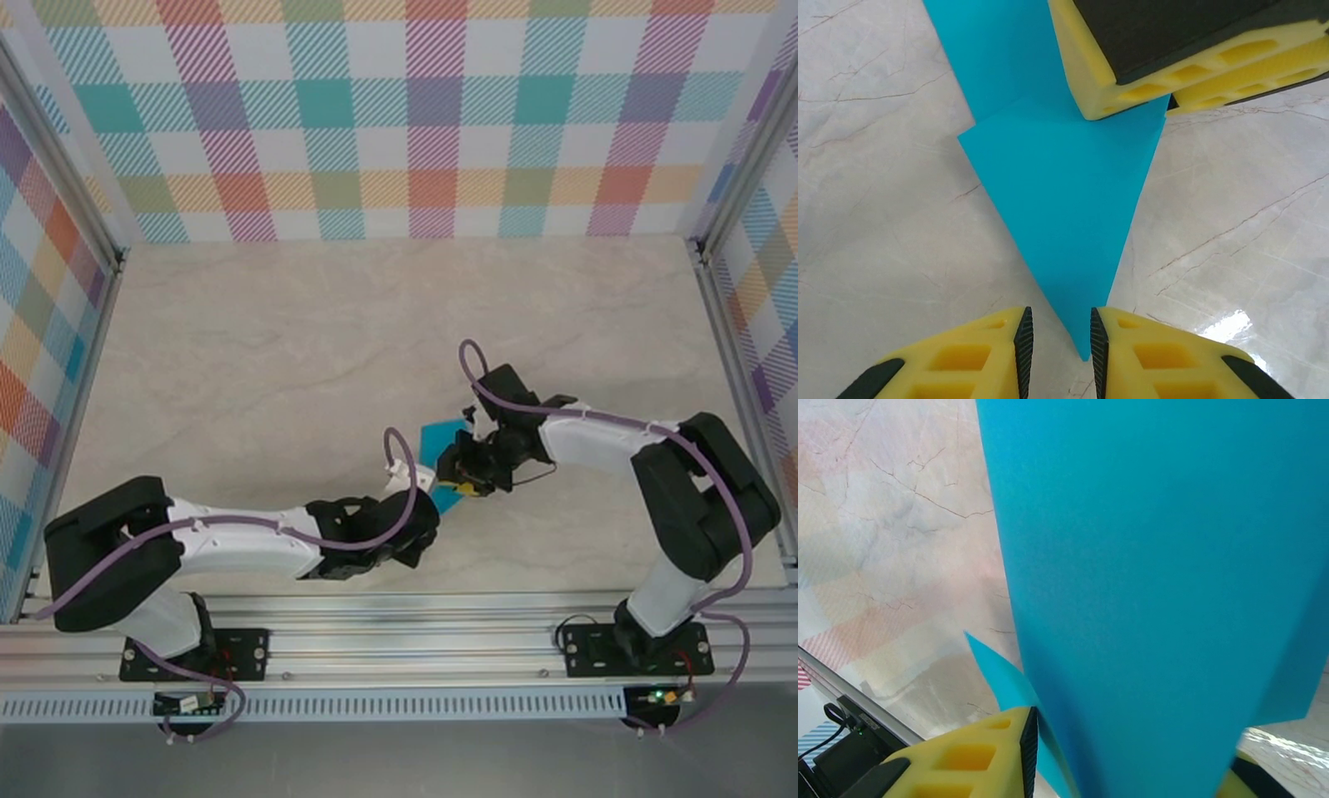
In its own camera frame, must the tool tip rise or drop to point straight at the folded paper seen at (1155, 582)? Format: JSON
Answer:
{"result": "up"}
distance camera the folded paper seen at (1155, 582)
(in cm) Format: JSON
Answer:
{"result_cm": 8}
which way to nudge the arm for the folded paper seen at (1155, 582), left or right
Format: JSON
Answer:
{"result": "right"}
